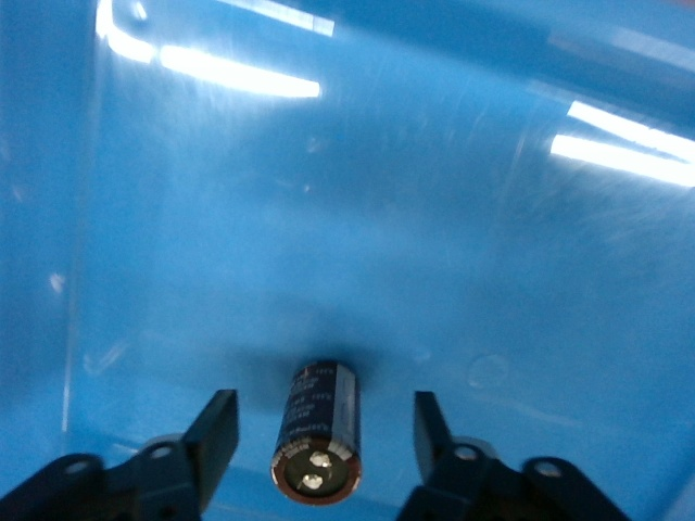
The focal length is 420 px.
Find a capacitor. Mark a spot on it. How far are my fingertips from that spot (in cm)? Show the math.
Where the fingertips would meet: at (324, 424), depth ≈ 16.4 cm
Capacitor: at (315, 466), depth ≈ 13.6 cm
Ahead = object depth - fingertip depth = 13.6 - 16.4 = -2.8 cm
Right of the fingertips ≈ -0.1 cm
Down from the fingertips ≈ 0.3 cm
Distance = √(ahead² + right² + down²) = √((-2.8)² + (-0.1)² + 0.3²) = 2.8 cm
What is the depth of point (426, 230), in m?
0.156
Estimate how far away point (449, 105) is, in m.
0.141
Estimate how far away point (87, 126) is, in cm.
14.2
